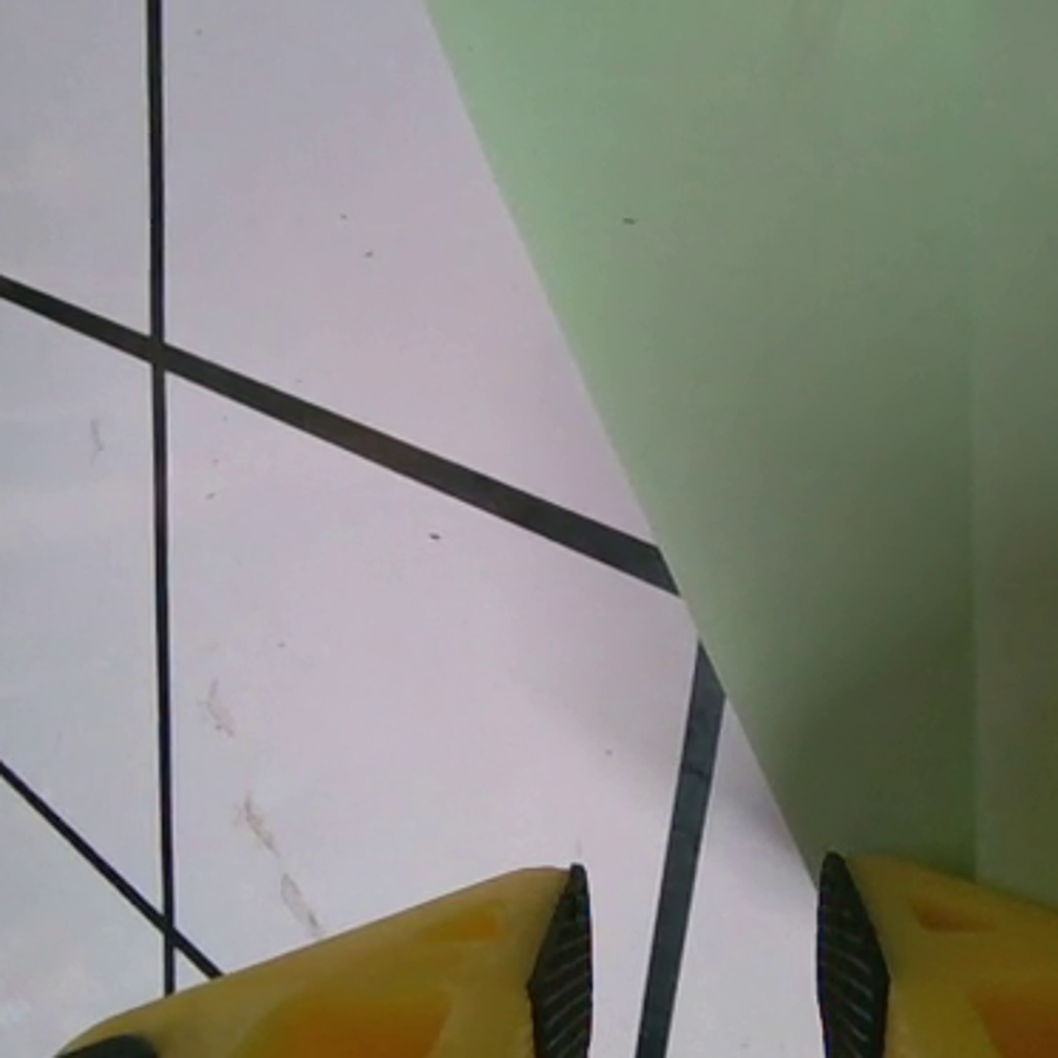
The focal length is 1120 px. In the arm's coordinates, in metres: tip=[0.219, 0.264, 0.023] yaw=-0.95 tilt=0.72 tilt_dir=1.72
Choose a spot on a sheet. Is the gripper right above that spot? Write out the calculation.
Sheet: pixel (1053, 327)
Where the gripper would land: (796, 860)
Gap right in the picture ~ 0.023 m
Gap up in the picture ~ 0.049 m
Picture right, in the arm's axes = (cos(yaw), sin(yaw)) = (cos(-0.95), sin(-0.95)) = (0.582, -0.813)
Picture up, in the arm's axes = (-sin(yaw), cos(yaw)) = (0.813, 0.582)
Move = gap right * picture right + gap up * picture up = 0.023 * (0.582, -0.813) + 0.049 * (0.813, 0.582) = (0.053, 0.010) m
Goal = tip + move = (0.219, 0.264) + (0.053, 0.010) = (0.272, 0.274) m
Length of the move = sqrt(0.053**2 + 0.010**2) = 0.054 m
Lined up (within 0.02 m)? 0.054 >= 0.02, so no
